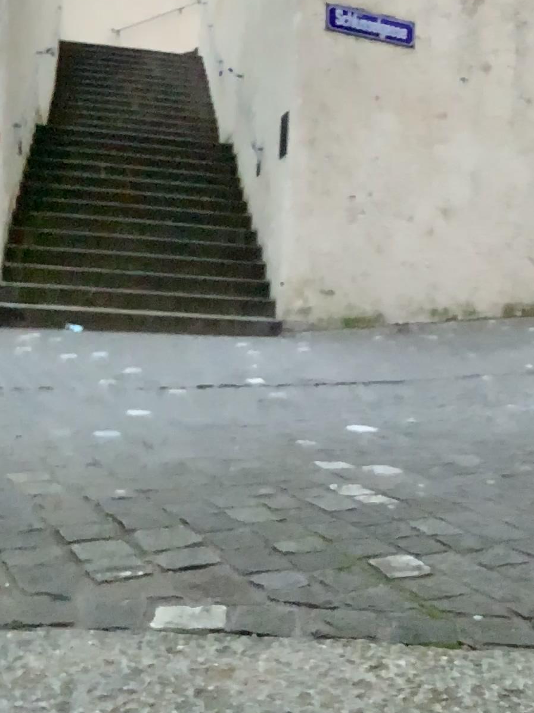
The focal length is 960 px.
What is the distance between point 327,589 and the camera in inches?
56.5

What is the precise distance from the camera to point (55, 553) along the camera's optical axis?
5.03 feet

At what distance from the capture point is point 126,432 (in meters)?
2.67

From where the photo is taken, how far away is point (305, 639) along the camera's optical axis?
1260mm

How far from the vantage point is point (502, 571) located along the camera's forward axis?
5.13 ft

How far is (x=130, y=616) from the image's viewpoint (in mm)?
1308

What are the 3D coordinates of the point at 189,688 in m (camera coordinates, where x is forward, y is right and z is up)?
(1.11, -0.09, -0.39)

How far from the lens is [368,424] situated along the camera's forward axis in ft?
10.1

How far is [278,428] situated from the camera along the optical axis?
2.89 metres

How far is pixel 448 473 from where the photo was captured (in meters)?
2.33

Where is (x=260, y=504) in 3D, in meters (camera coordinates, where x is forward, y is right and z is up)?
(1.90, -0.01, -0.29)

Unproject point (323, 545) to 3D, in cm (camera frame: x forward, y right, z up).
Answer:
(165, 10, -33)
